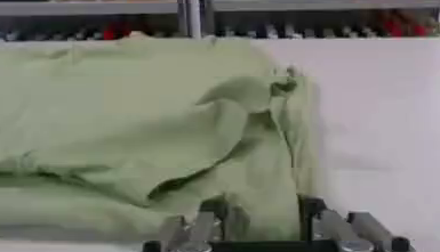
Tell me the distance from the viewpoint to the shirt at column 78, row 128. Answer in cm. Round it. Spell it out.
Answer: thirty-three centimetres
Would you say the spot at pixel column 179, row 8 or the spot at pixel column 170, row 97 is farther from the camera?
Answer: the spot at pixel column 179, row 8
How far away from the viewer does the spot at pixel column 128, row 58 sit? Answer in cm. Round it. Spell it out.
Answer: fifty centimetres
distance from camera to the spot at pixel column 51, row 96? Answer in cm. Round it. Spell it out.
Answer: forty-one centimetres
